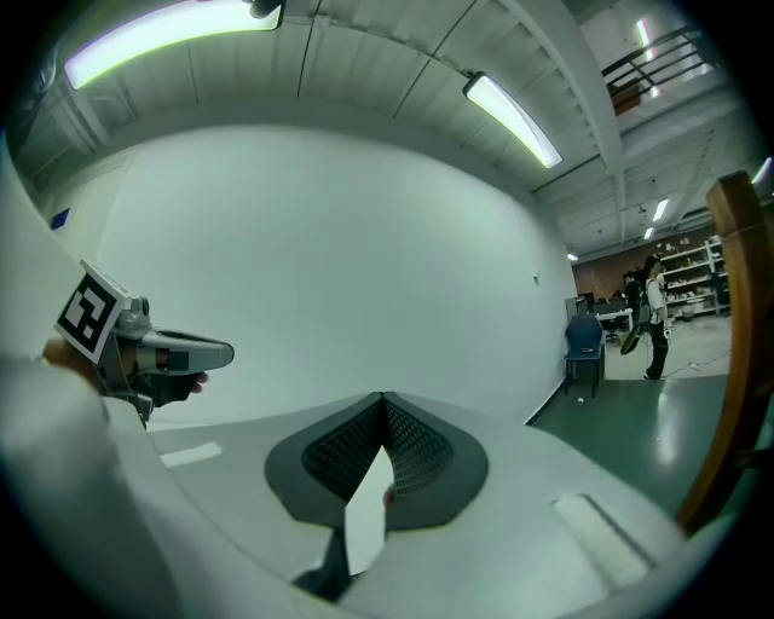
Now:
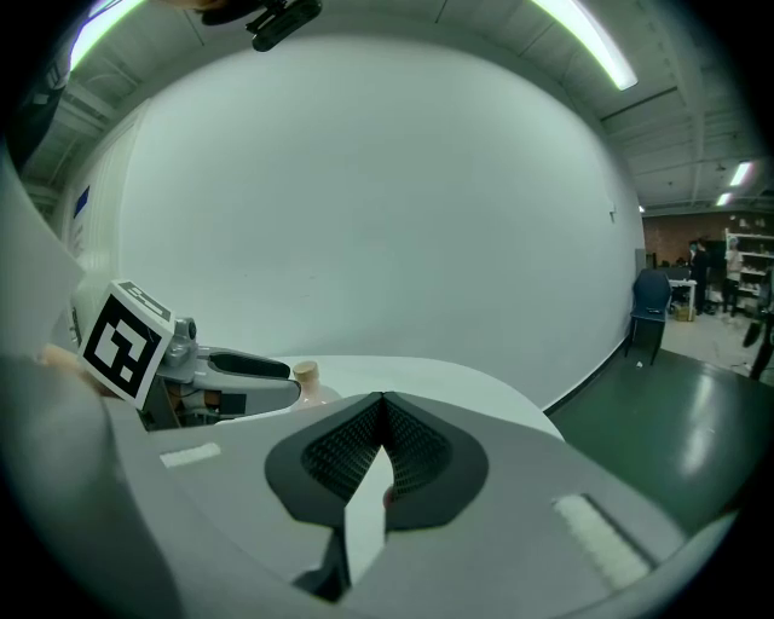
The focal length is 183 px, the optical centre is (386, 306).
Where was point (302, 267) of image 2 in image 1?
[255, 353]
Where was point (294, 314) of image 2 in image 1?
[247, 390]
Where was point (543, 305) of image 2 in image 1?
[465, 372]
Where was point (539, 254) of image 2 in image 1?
[458, 331]
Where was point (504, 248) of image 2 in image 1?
[424, 331]
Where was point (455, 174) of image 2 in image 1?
[382, 275]
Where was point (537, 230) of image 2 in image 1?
[455, 311]
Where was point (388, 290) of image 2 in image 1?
[324, 373]
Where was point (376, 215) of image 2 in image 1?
[316, 313]
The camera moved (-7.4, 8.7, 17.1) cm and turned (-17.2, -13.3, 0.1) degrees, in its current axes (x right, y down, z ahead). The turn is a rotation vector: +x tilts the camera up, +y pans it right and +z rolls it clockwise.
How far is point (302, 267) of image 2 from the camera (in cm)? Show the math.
Same point in image 1: (255, 353)
Lens distortion: too large to triangulate
Estimated depth ~ 47.0 cm
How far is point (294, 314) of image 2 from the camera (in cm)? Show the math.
Same point in image 1: (247, 390)
Lens distortion: too large to triangulate
Estimated depth ~ 48.2 cm
